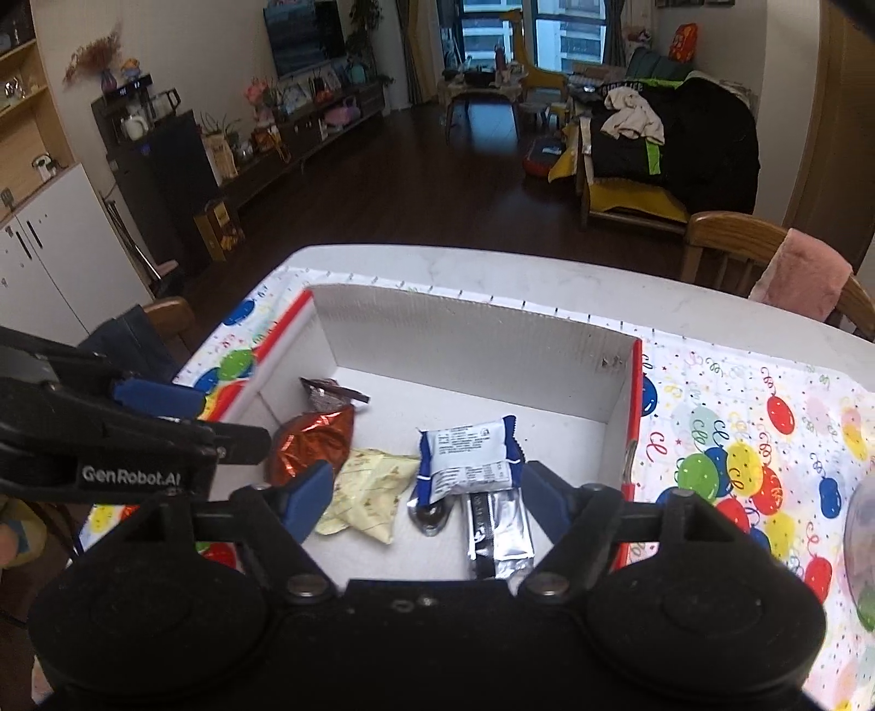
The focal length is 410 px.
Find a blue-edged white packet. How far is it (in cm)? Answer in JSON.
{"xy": [475, 458], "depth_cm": 30.0}
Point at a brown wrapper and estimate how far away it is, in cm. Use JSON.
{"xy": [311, 438], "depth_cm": 30.5}
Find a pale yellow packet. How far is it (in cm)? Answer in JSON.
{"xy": [372, 479], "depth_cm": 29.5}
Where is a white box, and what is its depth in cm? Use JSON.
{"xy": [432, 361], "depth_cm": 37.0}
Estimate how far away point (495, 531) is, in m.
0.276
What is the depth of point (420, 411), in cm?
38.1
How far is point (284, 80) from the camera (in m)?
2.667
